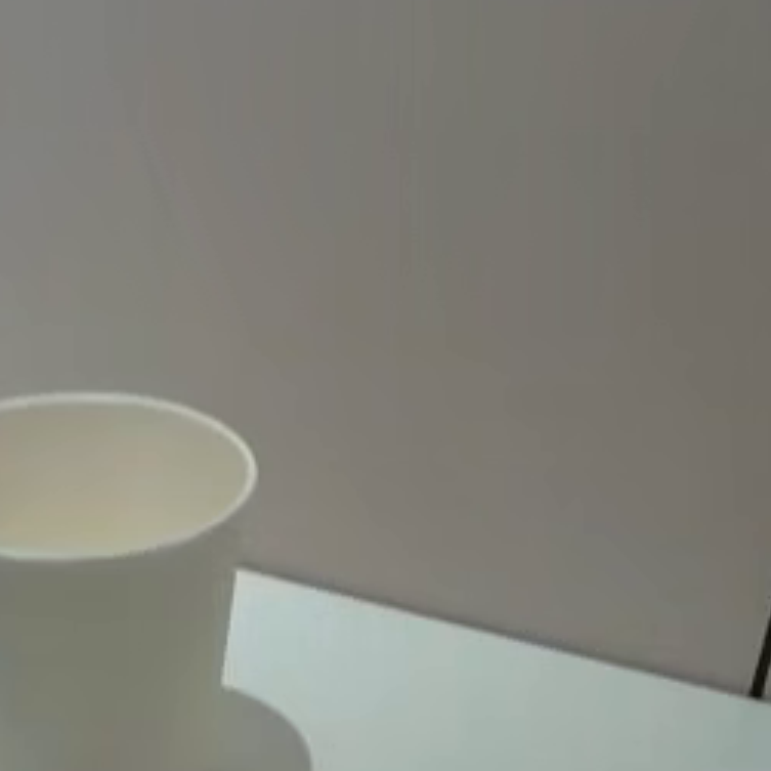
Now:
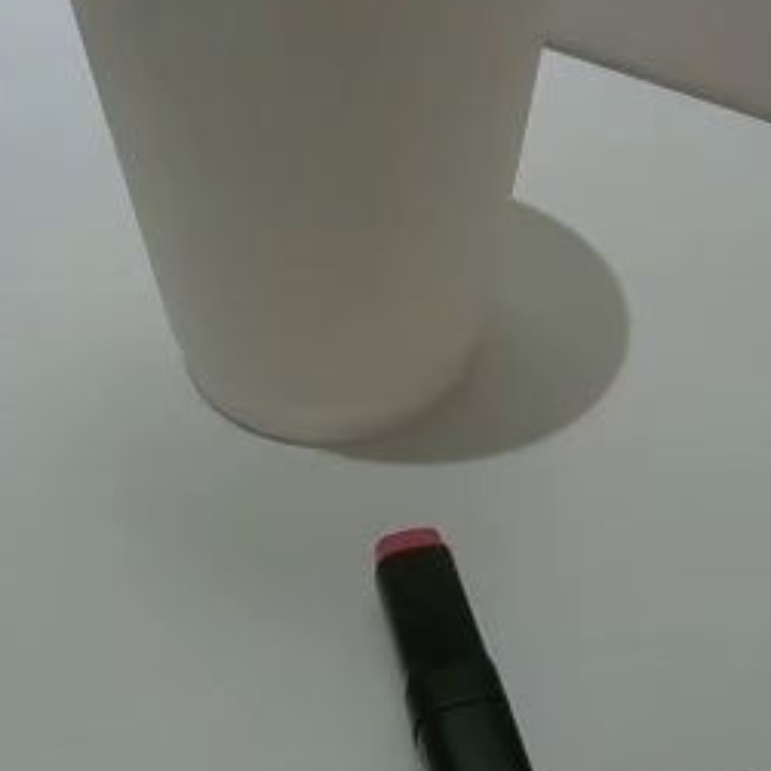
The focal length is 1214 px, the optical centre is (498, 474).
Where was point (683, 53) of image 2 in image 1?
[340, 568]
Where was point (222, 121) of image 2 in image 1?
[31, 674]
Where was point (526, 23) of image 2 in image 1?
[214, 600]
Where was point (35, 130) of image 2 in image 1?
out of view
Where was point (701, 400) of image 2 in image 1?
out of view
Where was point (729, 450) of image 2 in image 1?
out of view
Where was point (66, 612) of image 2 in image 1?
out of view
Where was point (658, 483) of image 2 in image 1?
out of view
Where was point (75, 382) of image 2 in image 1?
out of view
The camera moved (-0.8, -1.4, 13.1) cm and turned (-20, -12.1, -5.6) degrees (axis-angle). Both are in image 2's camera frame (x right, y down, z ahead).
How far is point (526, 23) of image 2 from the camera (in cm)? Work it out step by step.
In image 1: (214, 600)
Lens distortion: small
Corrected for the turn = (214, 600) rotated by (20, 12.1, 5.6) degrees = (484, 155)
Parallax in y = 155 − 23 = 132 px
Pixels from centre = 155 − 474 = -319 px
Depth = (focal length × move down − pixels from centre × move ahead) / parallax = (1214 × (-1.4) − (-319) × 13.1) / 132 = (-1699.6 − (-4178.9)) / 132 = 2479.3 / 132 = 18.8 cm
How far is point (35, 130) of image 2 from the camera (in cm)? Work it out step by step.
In image 1: out of view, so can't triangulate
Estimated depth ≈ 30.9 cm
